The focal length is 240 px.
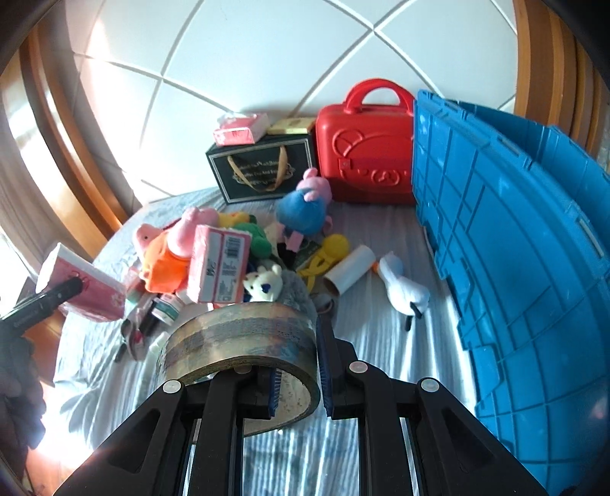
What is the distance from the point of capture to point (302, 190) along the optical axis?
0.42 meters

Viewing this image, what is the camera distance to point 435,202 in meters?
0.31

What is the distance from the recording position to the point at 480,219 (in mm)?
196

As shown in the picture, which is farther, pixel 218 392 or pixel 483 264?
pixel 483 264

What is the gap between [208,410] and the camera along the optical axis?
5.3cm

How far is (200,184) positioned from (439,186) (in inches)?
29.76

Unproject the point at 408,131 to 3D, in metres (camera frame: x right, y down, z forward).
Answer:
(0.214, -0.257, 0.384)

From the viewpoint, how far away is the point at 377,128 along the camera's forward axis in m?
0.40

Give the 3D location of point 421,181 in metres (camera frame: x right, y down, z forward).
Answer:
(0.211, -0.139, 0.360)

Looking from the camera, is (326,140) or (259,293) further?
(326,140)

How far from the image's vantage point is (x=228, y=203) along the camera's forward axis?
2.170 ft

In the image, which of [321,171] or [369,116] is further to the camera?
[321,171]

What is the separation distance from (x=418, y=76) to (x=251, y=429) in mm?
757

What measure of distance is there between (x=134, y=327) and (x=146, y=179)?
61.0 centimetres

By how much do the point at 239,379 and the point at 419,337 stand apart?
0.36 meters

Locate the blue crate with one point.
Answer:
[515, 248]

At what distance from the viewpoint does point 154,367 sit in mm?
372

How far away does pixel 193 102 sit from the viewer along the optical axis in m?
0.53
